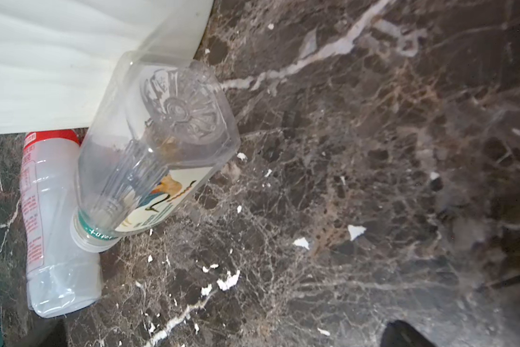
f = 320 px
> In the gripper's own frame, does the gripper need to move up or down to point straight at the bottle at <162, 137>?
up
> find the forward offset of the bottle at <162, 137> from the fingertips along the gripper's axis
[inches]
about 3 in
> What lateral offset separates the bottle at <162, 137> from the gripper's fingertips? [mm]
left by 29 mm
